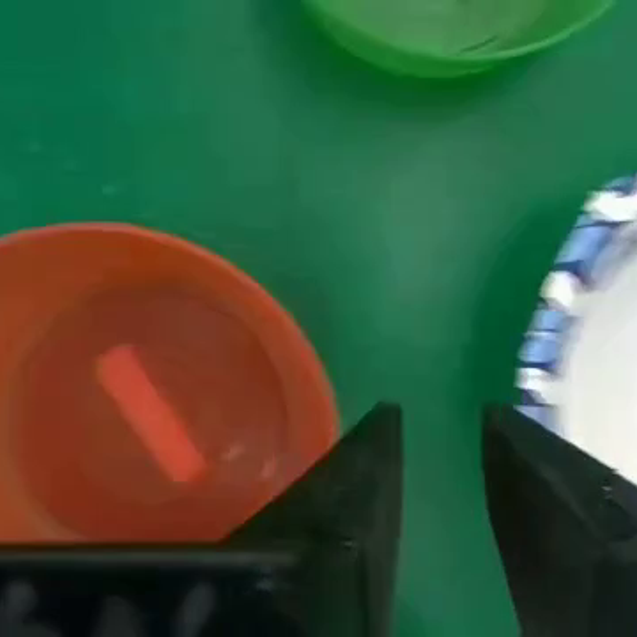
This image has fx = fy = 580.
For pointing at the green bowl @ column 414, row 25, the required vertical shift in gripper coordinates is up.
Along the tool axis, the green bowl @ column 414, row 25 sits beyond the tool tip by 12.3 cm.
